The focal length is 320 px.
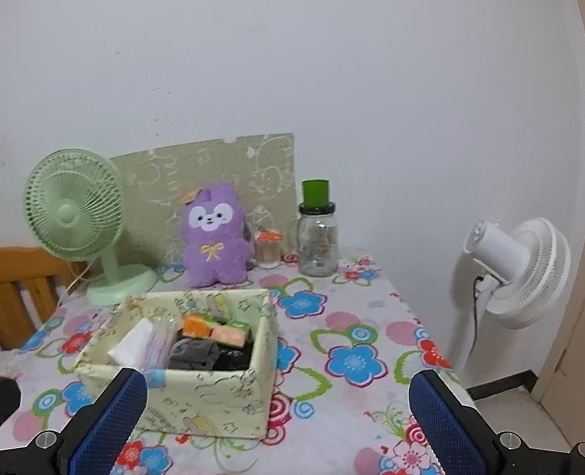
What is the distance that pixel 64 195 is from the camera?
1.449 feet

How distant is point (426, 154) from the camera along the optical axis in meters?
0.718

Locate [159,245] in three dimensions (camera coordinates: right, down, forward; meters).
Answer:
(-0.322, 0.014, 0.724)

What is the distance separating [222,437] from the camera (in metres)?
0.275

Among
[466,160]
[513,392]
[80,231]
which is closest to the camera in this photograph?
[80,231]

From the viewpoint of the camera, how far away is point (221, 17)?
0.574 m

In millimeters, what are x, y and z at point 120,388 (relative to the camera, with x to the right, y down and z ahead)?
(-55, 47, 83)

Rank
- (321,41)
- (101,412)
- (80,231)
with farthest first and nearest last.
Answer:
(321,41) → (80,231) → (101,412)

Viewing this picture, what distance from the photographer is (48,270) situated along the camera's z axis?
667 mm

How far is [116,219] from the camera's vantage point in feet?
1.664

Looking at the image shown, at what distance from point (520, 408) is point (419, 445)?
1.220 meters

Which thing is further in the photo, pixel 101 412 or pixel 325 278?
pixel 325 278

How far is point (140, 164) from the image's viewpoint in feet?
2.173

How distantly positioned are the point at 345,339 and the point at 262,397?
8.01 inches

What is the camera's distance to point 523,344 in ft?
3.213

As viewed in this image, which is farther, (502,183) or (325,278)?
(502,183)

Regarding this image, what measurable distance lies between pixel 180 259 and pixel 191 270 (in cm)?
15.3

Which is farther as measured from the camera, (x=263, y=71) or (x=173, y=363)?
(x=263, y=71)

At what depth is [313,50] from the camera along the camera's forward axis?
622 millimetres

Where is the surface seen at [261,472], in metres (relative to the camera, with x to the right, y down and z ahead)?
(-0.027, 0.215, 0.234)

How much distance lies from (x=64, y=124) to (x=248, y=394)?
75.7 cm

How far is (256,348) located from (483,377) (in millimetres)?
1177

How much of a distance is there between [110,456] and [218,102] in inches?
27.11
